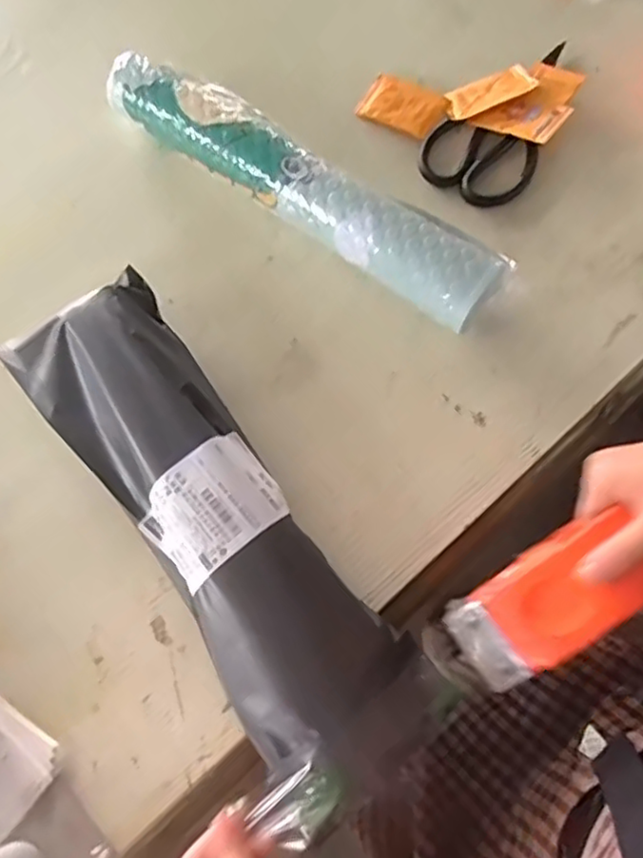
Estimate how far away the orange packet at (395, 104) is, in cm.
63.8
